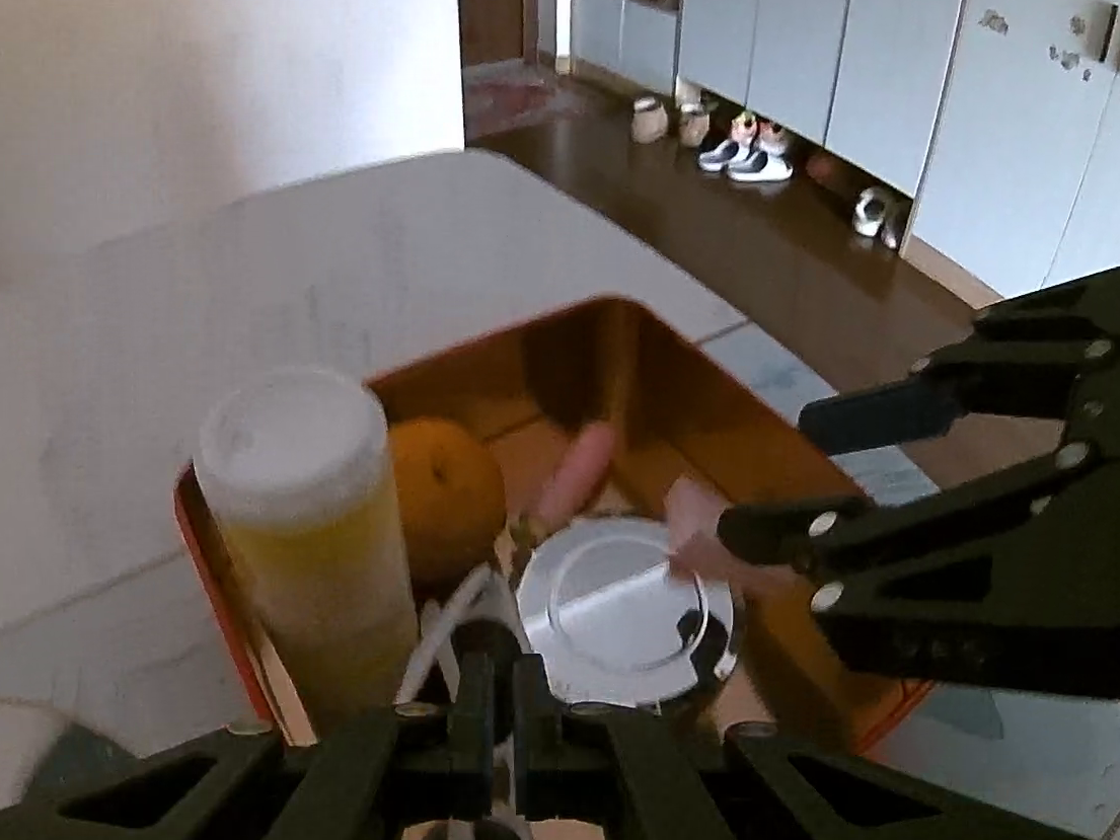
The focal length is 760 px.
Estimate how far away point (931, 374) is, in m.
0.183
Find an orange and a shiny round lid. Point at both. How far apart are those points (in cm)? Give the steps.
Orange: at (448, 479), depth ≈ 22.9 cm
Shiny round lid: at (622, 630), depth ≈ 22.3 cm
Offset across the image ≈ 6.9 cm
Depth offset = 22.9 - 22.3 = 0.6 cm
Distance = √(offset across the image² + depth offset²) = √(6.9² + 0.6²) = 6.9 cm
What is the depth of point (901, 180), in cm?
168.5
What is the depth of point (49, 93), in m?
0.817
